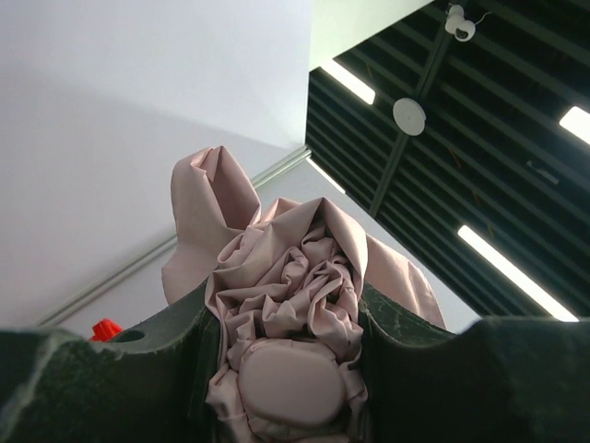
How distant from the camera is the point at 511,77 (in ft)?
5.19

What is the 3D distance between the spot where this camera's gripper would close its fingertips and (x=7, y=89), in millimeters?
560

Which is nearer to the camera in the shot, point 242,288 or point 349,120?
point 242,288

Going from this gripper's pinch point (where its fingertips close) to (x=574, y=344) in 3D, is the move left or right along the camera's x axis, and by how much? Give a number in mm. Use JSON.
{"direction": "right", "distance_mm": 30}

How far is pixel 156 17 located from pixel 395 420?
0.66 m

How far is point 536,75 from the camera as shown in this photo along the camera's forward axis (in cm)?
145.7

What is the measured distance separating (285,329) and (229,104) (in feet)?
2.57

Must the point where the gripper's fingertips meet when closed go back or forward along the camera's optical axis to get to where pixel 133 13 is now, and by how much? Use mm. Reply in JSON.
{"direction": "forward", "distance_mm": 384}

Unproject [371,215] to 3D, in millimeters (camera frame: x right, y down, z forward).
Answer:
(632, -66, 3009)

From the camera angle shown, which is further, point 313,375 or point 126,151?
point 126,151

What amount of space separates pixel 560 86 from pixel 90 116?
1.67 meters

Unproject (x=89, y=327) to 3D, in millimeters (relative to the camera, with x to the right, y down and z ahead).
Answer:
(-521, 262, 907)

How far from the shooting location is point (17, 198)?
0.61 meters

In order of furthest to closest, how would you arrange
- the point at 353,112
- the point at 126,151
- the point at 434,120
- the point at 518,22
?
the point at 353,112 > the point at 434,120 > the point at 518,22 > the point at 126,151

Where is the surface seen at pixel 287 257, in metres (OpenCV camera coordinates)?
(-0.003, 0.010, 0.110)

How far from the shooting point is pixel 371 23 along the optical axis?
1099 millimetres

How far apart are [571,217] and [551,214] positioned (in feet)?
0.29

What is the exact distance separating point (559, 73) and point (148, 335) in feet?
6.06

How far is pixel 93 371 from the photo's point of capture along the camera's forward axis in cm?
4.0

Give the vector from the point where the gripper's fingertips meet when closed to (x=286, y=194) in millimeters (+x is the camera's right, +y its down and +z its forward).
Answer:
(-26, -106, 949)

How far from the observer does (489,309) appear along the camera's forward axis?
263.1cm

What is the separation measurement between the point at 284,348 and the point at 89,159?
0.70 m

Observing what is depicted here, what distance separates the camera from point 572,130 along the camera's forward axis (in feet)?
4.95

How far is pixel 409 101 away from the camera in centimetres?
199.1

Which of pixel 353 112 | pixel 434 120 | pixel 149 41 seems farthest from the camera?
pixel 353 112

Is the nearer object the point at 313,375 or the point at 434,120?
the point at 313,375

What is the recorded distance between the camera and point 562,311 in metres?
2.16
